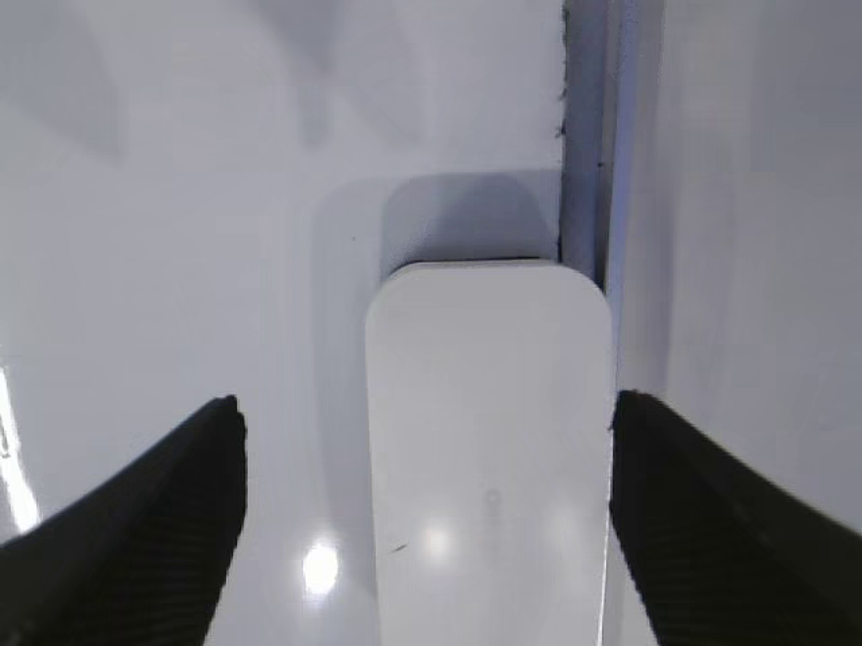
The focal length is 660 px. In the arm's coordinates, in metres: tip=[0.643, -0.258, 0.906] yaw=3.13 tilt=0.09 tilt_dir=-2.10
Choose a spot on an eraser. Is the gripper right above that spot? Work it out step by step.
Eraser: pixel (488, 446)
Spot straight below the gripper: (415, 330)
Error right in the image ≈ 0.018 m
Error up in the image ≈ -0.031 m
Image right, in the arm's axes = (cos(yaw), sin(yaw)) = (cos(3.13), sin(3.13)) = (-1.000, 0.012)
Image up, in the arm's axes = (-sin(yaw), cos(yaw)) = (-0.012, -1.000)
Move = error right × image right + error up × image up = 0.018 × (-1.000, 0.012) + (-0.031) × (-0.012, -1.000) = (-0.018, 0.031) m
Target = tip + move = (0.643, -0.258) + (-0.018, 0.031) = (0.625, -0.227) m
Length of the move = √((-0.018)² + 0.031²) = 0.036 m
Lined up (within 0.02 m)? 0.036 ≥ 0.02, so no
